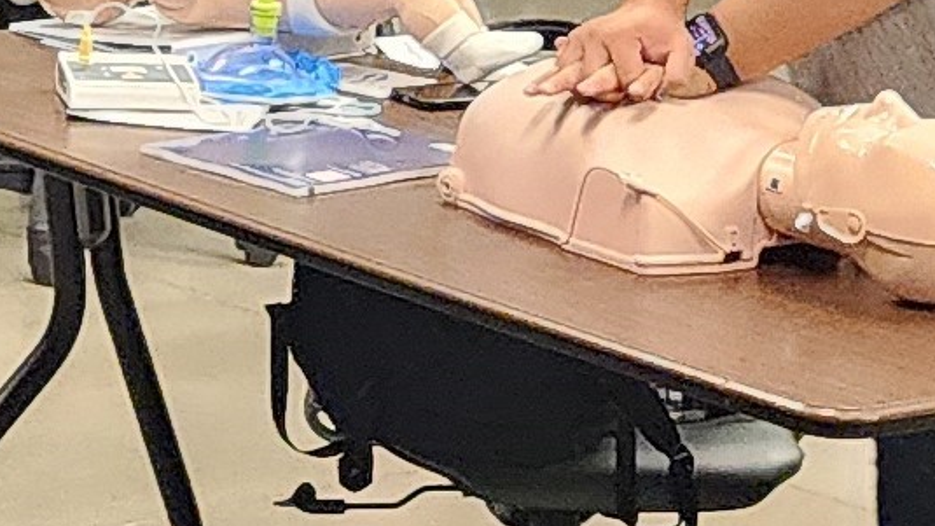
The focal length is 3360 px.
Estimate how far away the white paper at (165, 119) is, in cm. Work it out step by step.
Opposite edges: (69, 116), (265, 116)
Actual span ≈ 16.5 cm
Apparent span = 265 − 69 = 196 px
Distance from the camera = focal length × actual span ÷ apparent span = 3360 × 16.5 ÷ 196 = 282.9 cm
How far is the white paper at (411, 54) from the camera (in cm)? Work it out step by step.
Opposite edges: (378, 36), (432, 74)
Actual span ≈ 6.0 cm
Apparent span = √((432 − 378)² + (74 − 36)²) = 66 px
Distance from the camera = focal length × actual span ÷ apparent span = 3360 × 6.0 ÷ 66 = 305.5 cm
